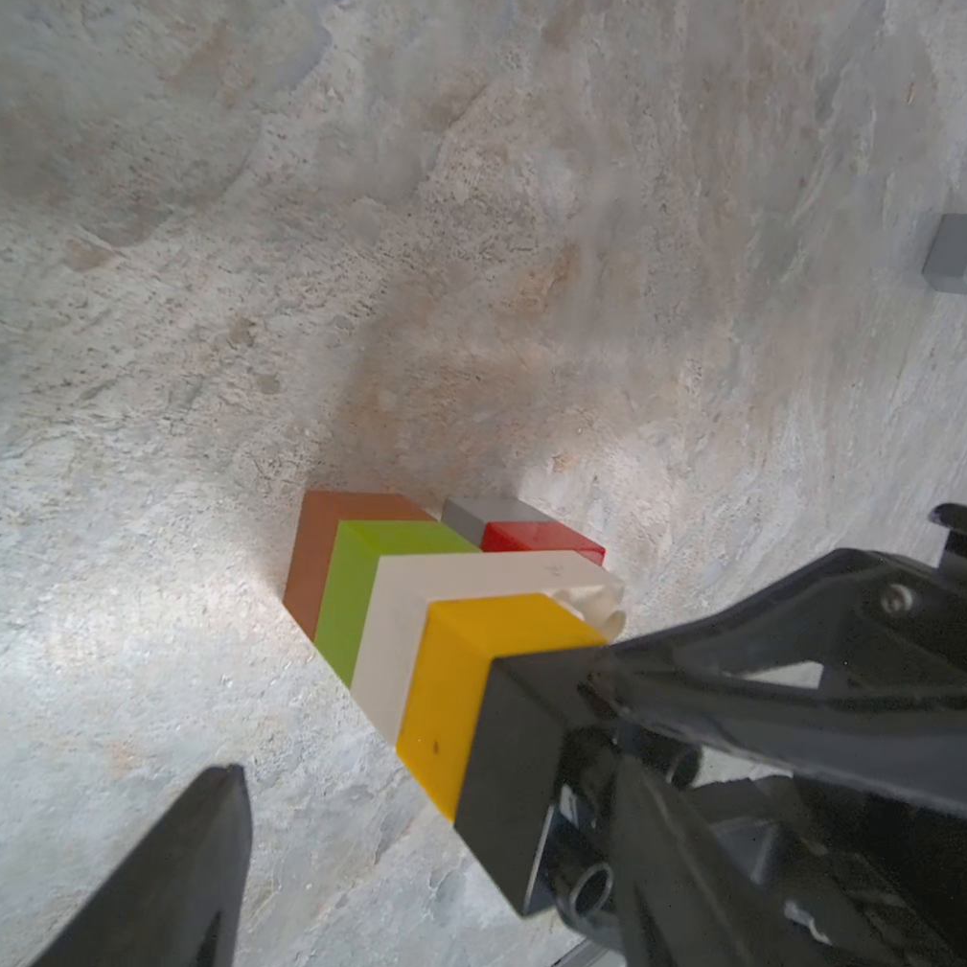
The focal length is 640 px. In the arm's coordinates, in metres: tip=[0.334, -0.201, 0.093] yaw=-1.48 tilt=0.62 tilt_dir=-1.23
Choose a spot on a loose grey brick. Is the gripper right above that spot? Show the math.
Loose grey brick: at (962, 251)
Where the gripper would land: (245, 555)
Gap right in the image: about 0.370 m
Gap up in the image: about 0.052 m
Image right, in the arm's axes = (cos(yaw), sin(yaw)) = (cos(-1.48), sin(-1.48)) = (0.091, -0.996)
Image up, in the arm's axes = (-sin(yaw), cos(yaw)) = (0.996, 0.091)
Move = gap right * image right + gap up * image up = 0.370 * (0.091, -0.996) + 0.052 * (0.996, 0.091) = (0.085, -0.364) m
Target = tip + move = (0.334, -0.201) + (0.085, -0.364) = (0.419, -0.565) m
Length of the move = sqrt(0.085^2 + (-0.364)^2) = 0.374 m
Lined up (within 0.02 m)? 0.374 >= 0.02, so no
